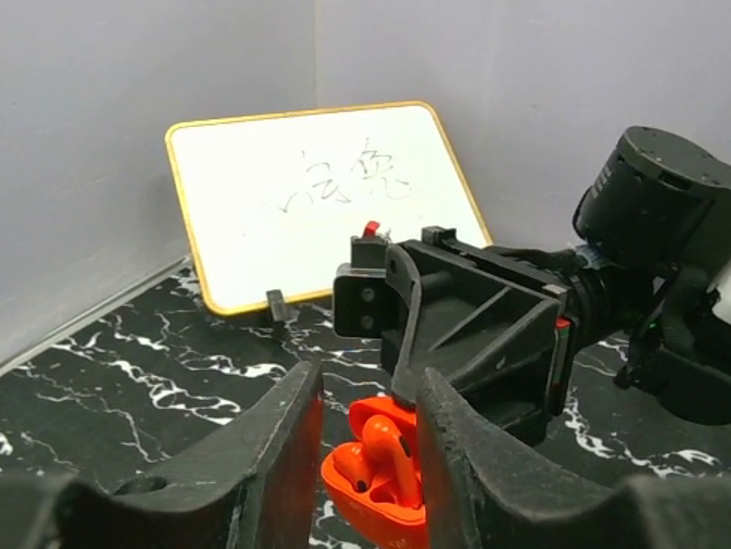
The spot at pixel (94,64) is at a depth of 0.53 metres.
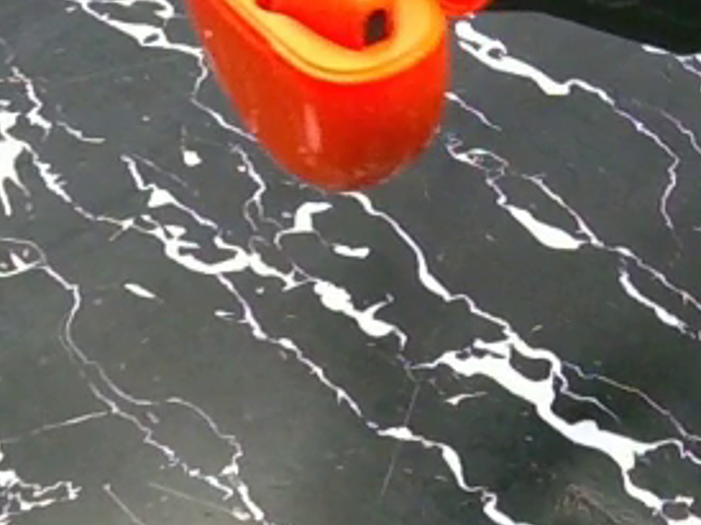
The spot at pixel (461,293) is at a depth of 0.32 metres.
